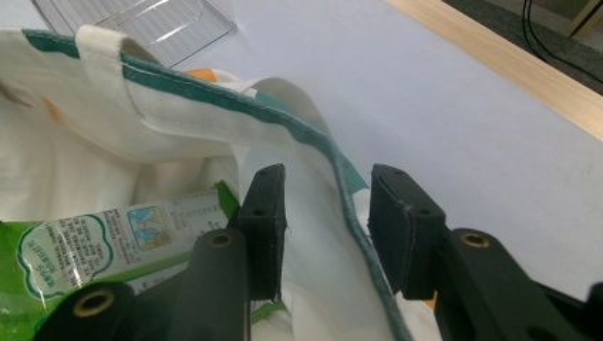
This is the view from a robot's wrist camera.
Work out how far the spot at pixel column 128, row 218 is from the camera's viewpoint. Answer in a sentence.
The spot at pixel column 128, row 218 appears at a camera distance of 189 millimetres.
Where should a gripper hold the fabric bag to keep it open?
By its top rim
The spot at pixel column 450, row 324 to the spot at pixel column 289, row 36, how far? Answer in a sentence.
The spot at pixel column 450, row 324 and the spot at pixel column 289, row 36 sit about 330 millimetres from each other.
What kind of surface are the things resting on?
A white tabletop with a wooden edge
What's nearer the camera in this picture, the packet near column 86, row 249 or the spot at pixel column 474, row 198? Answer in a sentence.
Depth-wise, of the packet near column 86, row 249 and the spot at pixel column 474, row 198, the nearer is the packet near column 86, row 249.
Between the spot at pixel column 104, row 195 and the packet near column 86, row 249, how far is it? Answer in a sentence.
The spot at pixel column 104, row 195 lies at a distance from the packet near column 86, row 249 of about 72 millimetres.
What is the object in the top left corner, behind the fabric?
A metal wire rack
